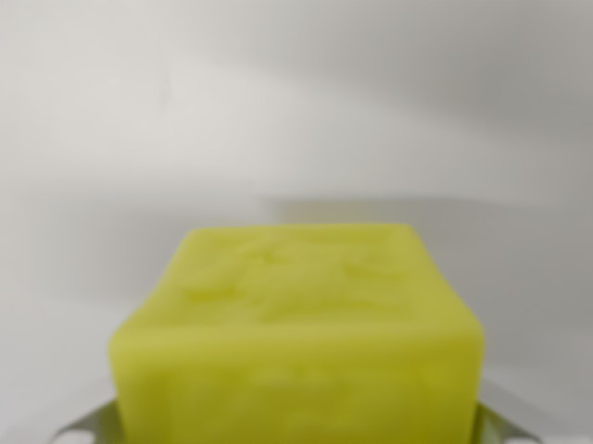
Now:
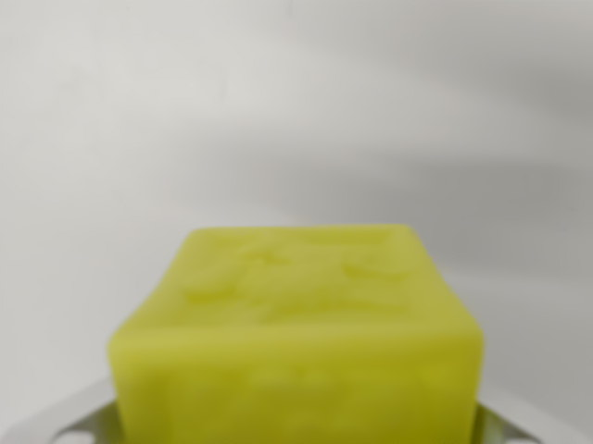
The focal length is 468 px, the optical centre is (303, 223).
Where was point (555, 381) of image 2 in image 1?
out of view
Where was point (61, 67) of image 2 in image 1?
out of view
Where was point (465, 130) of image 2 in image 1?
[573, 160]
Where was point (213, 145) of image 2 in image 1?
[157, 184]
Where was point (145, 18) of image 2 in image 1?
out of view
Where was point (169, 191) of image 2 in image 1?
[87, 256]
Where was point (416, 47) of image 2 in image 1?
[498, 20]
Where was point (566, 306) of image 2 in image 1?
out of view
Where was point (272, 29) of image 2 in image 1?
out of view
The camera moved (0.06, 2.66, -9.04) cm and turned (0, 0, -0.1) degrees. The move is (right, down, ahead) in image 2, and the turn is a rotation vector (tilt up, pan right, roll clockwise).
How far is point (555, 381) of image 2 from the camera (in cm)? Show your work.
Match in image 1: out of view, so can't triangulate
Estimated depth ≈ 27.1 cm
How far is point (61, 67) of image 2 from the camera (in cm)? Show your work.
Match in image 1: out of view, so can't triangulate
Estimated depth ≈ 22.0 cm
